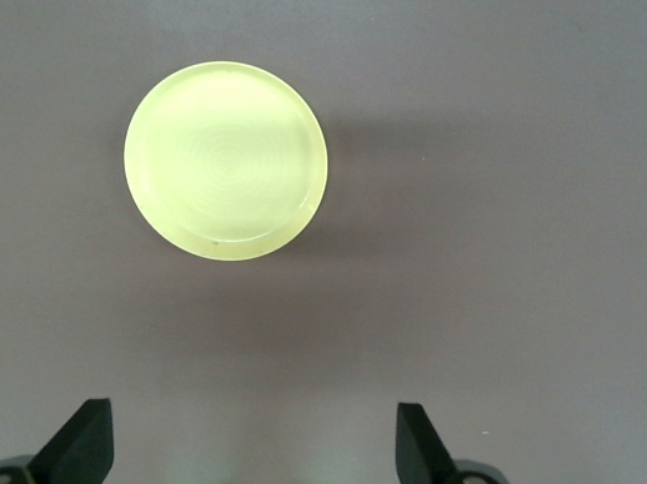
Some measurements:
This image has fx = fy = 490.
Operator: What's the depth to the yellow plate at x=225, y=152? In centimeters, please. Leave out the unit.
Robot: 45.2
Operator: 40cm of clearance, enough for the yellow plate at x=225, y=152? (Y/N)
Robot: Y
